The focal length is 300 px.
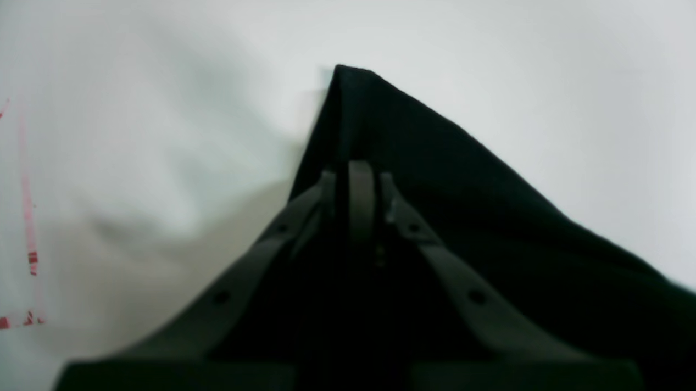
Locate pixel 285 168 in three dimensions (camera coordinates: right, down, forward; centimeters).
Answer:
(-2.9, -1.3, 13.9)

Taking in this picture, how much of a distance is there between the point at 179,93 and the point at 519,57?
0.16 meters

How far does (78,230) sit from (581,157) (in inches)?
9.99

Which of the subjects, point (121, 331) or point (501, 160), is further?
point (121, 331)

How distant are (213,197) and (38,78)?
165 mm

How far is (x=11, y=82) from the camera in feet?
0.68

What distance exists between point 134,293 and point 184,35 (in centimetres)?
14.1

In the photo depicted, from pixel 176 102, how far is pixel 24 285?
0.15m

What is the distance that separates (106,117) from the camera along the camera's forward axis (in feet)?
0.57

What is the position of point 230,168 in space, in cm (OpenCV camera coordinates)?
(-5.8, -1.3, 14.8)

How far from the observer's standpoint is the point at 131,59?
172mm

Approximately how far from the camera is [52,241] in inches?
7.11

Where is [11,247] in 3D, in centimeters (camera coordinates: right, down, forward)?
(-21.9, 3.4, 19.2)

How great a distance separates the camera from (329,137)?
0.420ft

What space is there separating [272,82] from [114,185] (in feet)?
0.36

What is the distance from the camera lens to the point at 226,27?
0.15m

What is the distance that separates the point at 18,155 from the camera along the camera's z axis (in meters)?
0.20

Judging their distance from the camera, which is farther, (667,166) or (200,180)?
(200,180)

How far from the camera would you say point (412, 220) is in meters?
0.09

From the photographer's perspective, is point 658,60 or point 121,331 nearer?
point 658,60

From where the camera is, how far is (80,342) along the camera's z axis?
0.17 metres
